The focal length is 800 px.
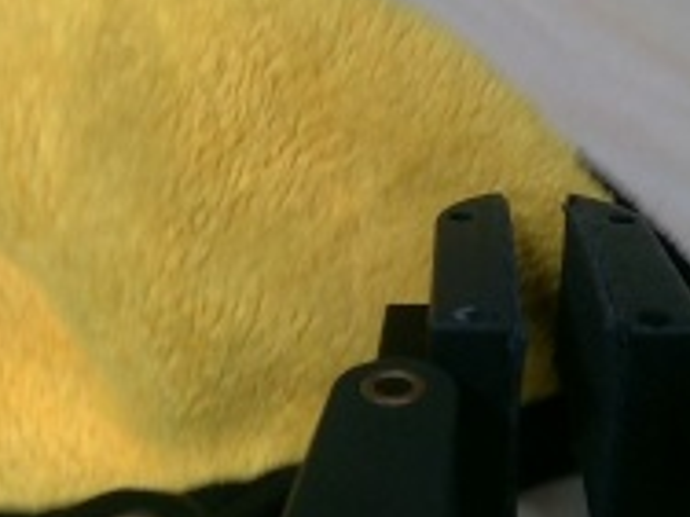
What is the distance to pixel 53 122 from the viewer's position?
119mm

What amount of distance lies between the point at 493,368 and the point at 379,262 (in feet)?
0.120

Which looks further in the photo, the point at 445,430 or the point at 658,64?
the point at 658,64

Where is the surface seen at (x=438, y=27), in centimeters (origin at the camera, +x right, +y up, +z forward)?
(1.6, 4.0, 13.5)

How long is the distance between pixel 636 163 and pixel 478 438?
0.231 ft

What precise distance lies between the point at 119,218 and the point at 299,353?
31 mm

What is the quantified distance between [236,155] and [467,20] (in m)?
0.053

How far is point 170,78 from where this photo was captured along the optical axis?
125mm

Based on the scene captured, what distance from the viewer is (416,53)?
4.99 inches

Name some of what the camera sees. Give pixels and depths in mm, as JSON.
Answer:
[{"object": "cloth", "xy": [49, 181], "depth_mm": 113}]

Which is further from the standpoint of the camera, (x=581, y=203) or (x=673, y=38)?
(x=673, y=38)

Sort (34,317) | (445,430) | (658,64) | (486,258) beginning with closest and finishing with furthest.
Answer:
(445,430) → (486,258) → (34,317) → (658,64)

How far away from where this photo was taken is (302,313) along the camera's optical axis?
102 millimetres

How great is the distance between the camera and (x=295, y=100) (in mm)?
123

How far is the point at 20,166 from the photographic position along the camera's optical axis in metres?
0.115

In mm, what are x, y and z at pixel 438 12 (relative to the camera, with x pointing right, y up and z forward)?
(17, 44, 140)

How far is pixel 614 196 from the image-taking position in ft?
0.401

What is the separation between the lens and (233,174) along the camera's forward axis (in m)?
0.115
